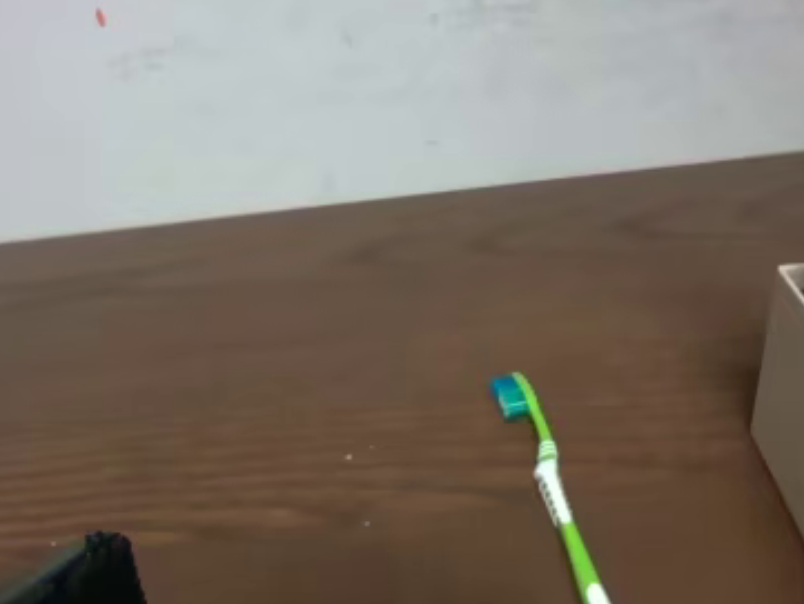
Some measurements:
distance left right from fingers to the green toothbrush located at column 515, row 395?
Right 2.6 cm
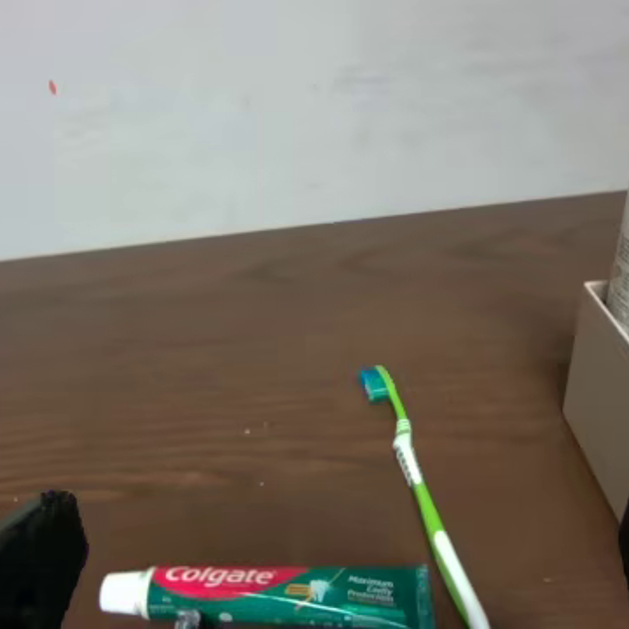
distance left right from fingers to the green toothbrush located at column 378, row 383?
Right 2.6 cm
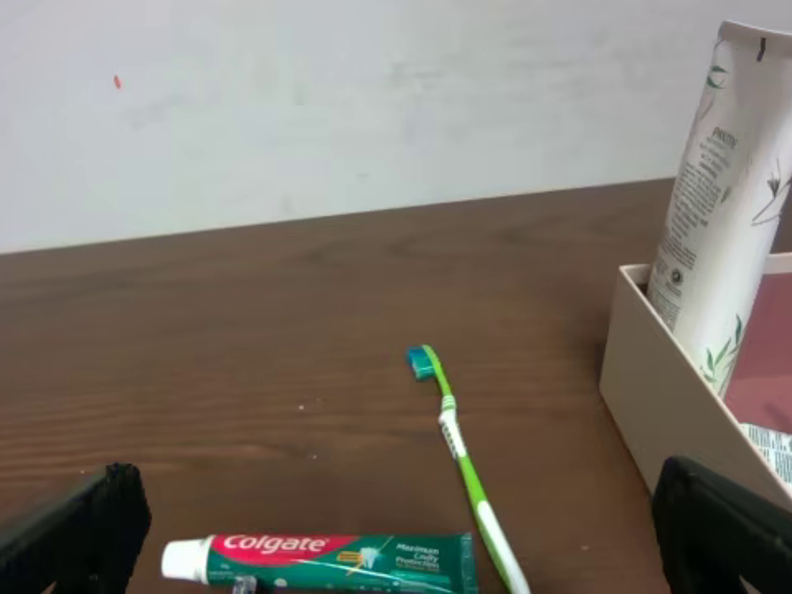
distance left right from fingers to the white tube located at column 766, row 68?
Right 14.8 cm
